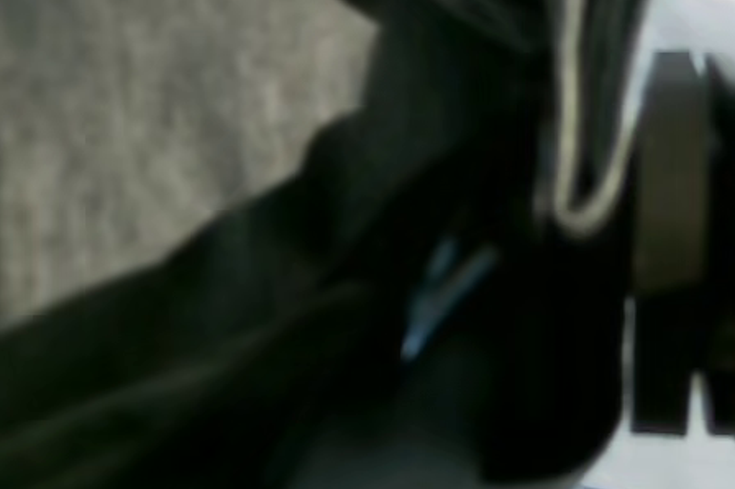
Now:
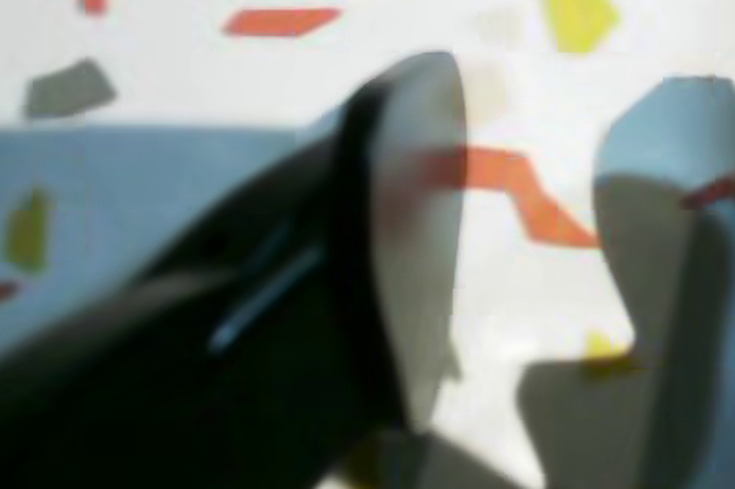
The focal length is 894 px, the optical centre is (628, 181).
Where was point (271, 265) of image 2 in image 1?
on the gripper
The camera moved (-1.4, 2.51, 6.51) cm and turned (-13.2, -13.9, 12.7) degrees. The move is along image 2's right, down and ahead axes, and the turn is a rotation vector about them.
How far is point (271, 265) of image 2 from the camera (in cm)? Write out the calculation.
Match in image 1: it moves with the camera, so can't triangulate
Depth ≈ 7.9 cm
